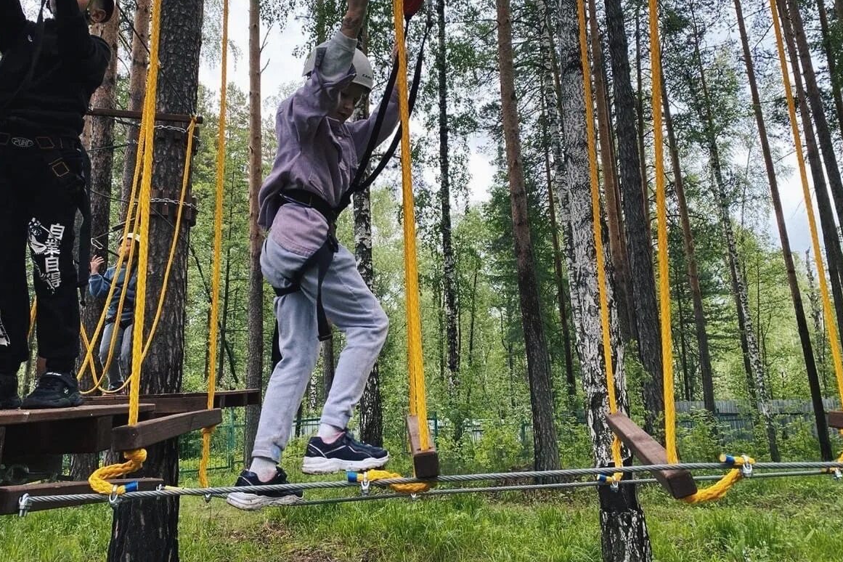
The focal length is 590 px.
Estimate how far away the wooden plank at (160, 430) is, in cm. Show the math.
Endpoints: (112, 442), (222, 416)
Physical size ≈ 35.3 cm
Apparent size = √((222 - 112)² + (442 - 416)²) = 113 px
Distance = focal length × physical size / apparent size = 590 × 35.3 / 113 = 184.3 cm
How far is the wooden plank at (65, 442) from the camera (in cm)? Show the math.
Endpoints: (4, 445), (111, 432)
Physical size ≈ 34.9 cm
Apparent size = √((111 - 4)² + (445 - 432)²) = 108 px
Distance = focal length × physical size / apparent size = 590 × 34.9 / 108 = 190.7 cm
